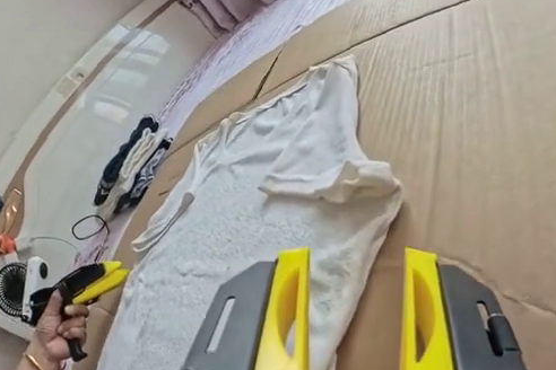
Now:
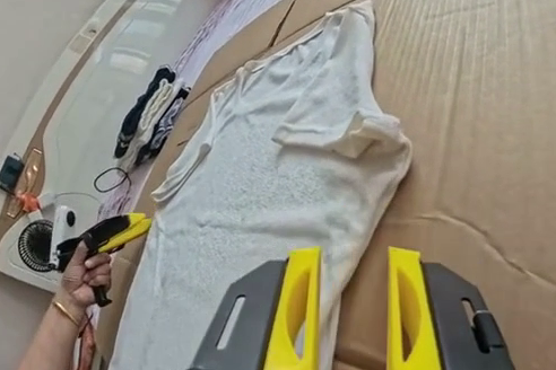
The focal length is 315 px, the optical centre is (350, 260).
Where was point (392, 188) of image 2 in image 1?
[384, 230]
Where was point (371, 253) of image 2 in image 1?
[366, 297]
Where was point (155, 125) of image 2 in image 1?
[136, 174]
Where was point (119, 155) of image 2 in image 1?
[98, 202]
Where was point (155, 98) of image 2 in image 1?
[137, 147]
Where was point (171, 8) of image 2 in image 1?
[155, 59]
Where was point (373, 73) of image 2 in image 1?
[358, 124]
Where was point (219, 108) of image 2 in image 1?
[203, 159]
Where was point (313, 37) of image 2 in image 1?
[297, 91]
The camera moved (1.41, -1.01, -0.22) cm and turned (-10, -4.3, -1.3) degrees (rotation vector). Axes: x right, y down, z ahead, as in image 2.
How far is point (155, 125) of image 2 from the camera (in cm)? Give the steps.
In image 1: (136, 174)
Lens distortion: too large to triangulate
Depth by eye ≈ 112.1 cm
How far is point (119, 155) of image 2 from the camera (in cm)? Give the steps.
In image 1: (98, 202)
Lens distortion: too large to triangulate
Depth by eye ≈ 126.4 cm
